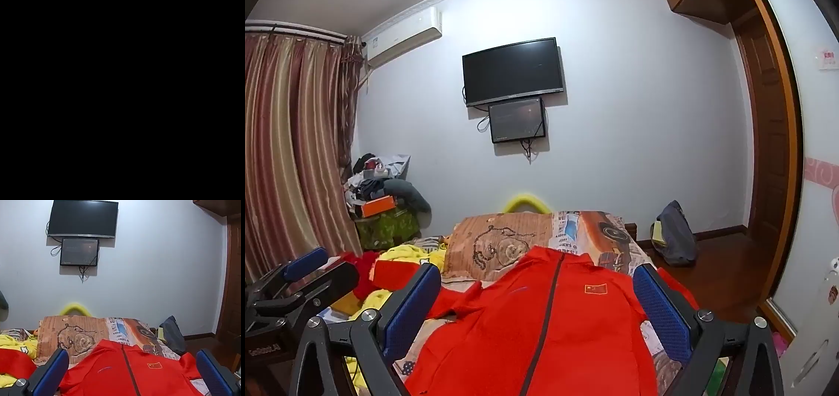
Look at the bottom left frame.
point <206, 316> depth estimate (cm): 208
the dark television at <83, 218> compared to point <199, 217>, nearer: dark television at <83, 218>
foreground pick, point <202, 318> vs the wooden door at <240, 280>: wooden door at <240, 280>
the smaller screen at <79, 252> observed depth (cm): 148
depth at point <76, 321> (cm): 92
